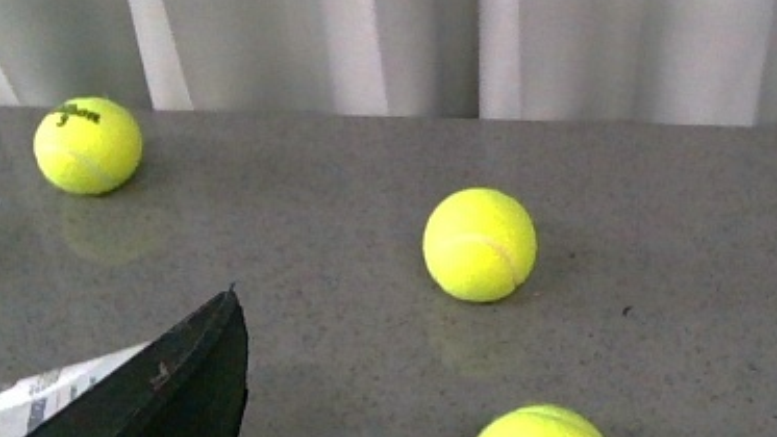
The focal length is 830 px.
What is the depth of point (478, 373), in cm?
45.0
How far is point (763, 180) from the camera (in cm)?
63.4
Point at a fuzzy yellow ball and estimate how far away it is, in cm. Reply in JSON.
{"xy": [86, 144], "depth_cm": 56.4}
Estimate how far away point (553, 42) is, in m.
0.670
